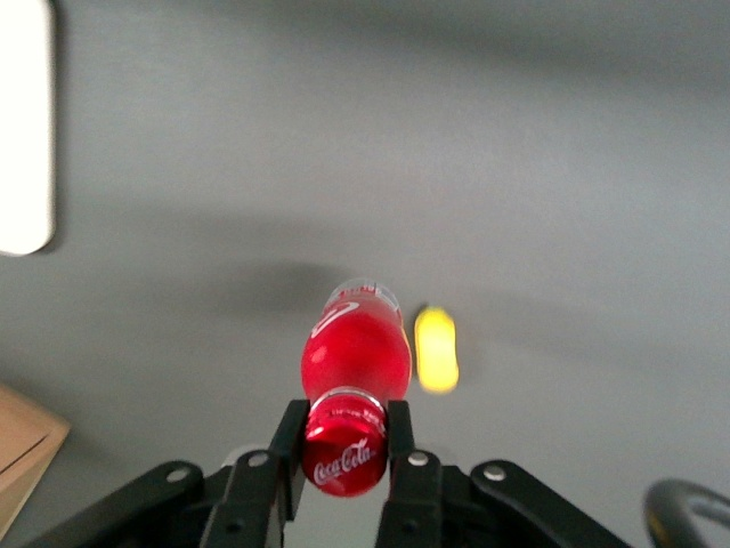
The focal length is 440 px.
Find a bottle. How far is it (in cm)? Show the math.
Position in the image: (356, 356)
Edges: (303, 387), (406, 387)
Apparent size = 406 - 303 = 103 px
Actual size ≈ 4.2 cm
Distance from the camera = focal length * actual size / apparent size = 440 * 4.2 / 103 = 17.9 cm
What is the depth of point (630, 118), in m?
0.399
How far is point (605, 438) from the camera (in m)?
0.495
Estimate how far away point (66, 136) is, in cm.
42.2
